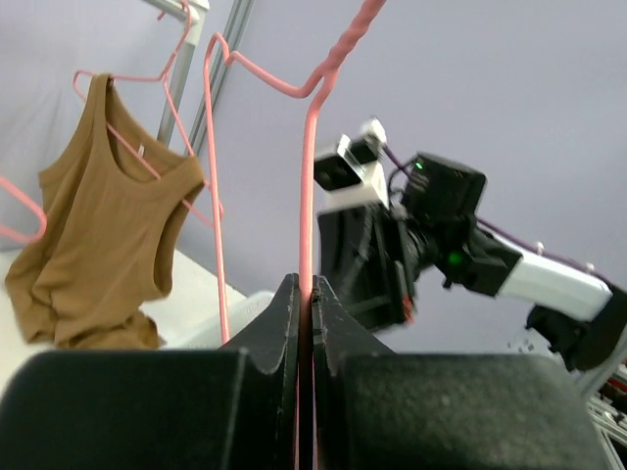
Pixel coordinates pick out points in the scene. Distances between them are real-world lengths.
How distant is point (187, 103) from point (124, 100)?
178mm

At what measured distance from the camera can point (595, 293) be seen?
1.460ft

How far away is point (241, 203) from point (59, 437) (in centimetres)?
97.1

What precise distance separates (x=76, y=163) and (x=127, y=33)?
0.273 metres

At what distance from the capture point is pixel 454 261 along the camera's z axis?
1.242 feet

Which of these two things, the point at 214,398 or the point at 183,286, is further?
the point at 183,286

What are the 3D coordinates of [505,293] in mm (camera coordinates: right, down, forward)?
(202, 58, 403)

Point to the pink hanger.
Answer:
(306, 196)

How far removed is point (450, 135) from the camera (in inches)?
30.27

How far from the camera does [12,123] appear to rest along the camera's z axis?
609mm

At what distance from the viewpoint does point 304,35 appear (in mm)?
854

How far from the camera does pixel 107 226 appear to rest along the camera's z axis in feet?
1.958

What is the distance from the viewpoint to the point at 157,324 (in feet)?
2.294

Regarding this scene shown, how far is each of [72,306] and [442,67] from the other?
2.608ft

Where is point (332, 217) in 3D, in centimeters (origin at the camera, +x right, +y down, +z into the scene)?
(1.4, -1.7, 31.3)

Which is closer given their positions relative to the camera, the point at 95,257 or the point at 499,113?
the point at 95,257

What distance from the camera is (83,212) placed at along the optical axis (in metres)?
0.617

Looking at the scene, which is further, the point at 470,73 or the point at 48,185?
the point at 470,73
